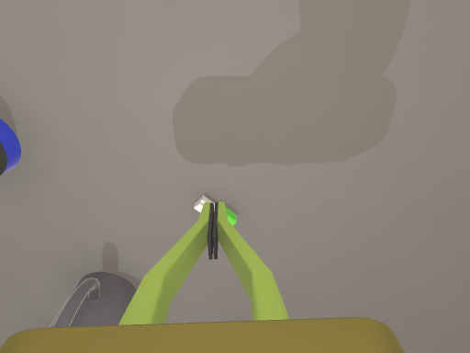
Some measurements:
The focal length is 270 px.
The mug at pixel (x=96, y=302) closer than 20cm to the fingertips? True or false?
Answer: True.
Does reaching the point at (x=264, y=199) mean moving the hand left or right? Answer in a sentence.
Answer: The lateral correction needed for the point at (x=264, y=199) is to the right.
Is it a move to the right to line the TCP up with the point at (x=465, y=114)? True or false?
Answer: True.
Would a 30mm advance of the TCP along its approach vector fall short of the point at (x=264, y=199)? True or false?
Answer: True.
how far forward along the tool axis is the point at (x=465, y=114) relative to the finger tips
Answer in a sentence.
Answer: Measured along the approach axis, the fingertips are short of the point at (x=465, y=114) by 5.6cm.
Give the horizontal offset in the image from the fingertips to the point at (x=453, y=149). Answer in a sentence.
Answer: Measured left/right from the fingertips, the point at (x=453, y=149) sits 18.7cm to the right.
